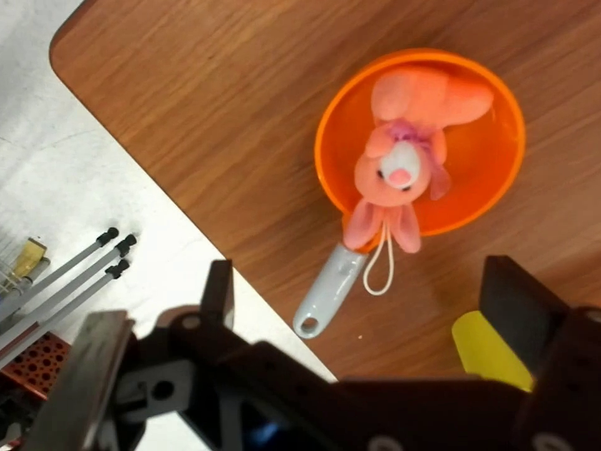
Operator: Check whether the grey handle at 340,273 measures more than 40 millimeters from side to side. (yes/no)
Robot: no
